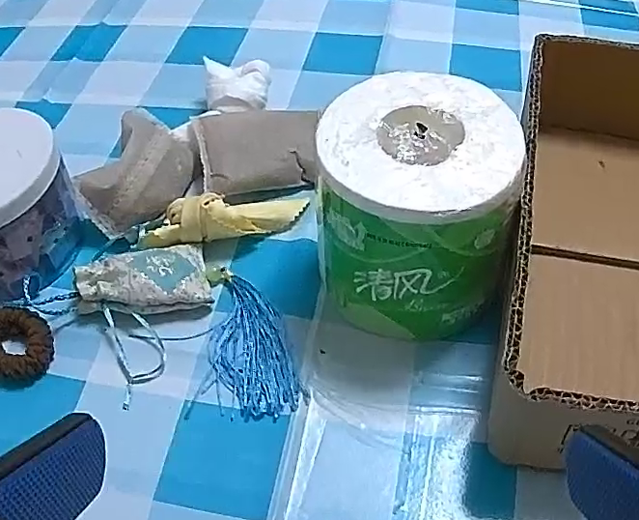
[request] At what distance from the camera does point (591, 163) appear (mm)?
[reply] Approximately 415 mm
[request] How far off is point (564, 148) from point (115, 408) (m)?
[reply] Approximately 0.302 m
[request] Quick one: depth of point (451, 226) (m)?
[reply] Approximately 0.293 m
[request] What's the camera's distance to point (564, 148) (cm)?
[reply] Approximately 42.5 cm
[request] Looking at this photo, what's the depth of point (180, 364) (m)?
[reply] Approximately 0.356 m
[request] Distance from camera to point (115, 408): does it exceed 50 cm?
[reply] No
